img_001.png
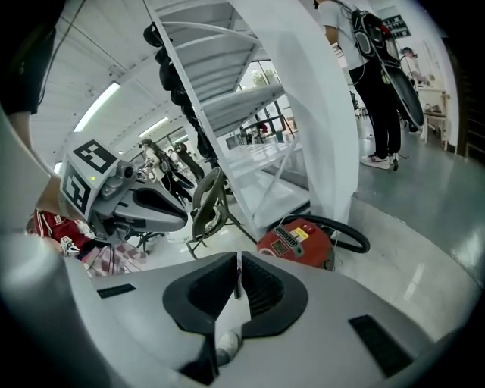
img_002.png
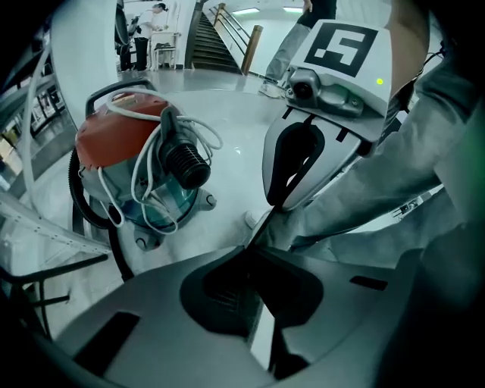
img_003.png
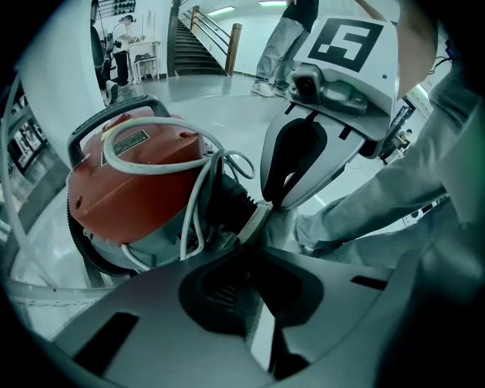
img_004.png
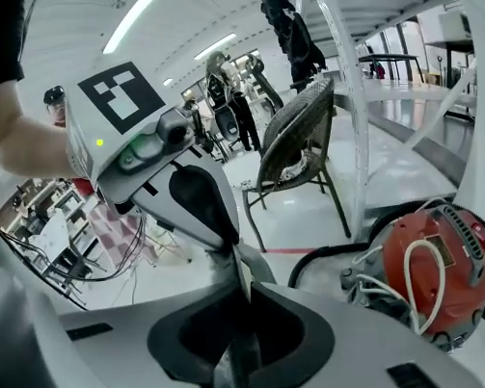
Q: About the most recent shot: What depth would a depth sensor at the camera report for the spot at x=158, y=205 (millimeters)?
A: about 117 mm
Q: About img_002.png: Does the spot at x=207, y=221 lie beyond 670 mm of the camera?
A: no
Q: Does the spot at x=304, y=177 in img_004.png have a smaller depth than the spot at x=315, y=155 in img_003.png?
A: no
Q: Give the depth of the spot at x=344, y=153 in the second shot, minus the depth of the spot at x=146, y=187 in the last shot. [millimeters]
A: -47 mm
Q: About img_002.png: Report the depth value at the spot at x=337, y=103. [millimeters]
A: about 64 mm
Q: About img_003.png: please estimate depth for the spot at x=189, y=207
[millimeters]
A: about 108 mm
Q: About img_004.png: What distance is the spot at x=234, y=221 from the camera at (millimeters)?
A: about 155 mm
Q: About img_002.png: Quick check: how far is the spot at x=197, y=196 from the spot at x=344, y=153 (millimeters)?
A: about 427 mm
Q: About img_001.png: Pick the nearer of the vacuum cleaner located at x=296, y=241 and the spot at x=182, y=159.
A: the vacuum cleaner located at x=296, y=241
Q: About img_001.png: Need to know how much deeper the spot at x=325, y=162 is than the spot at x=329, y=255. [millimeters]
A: about 156 mm
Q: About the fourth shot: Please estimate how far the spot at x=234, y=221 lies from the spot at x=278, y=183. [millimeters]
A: about 381 mm
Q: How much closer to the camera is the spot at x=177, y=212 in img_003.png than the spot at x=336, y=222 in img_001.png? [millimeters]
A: 283 mm
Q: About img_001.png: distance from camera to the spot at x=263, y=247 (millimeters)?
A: about 397 mm
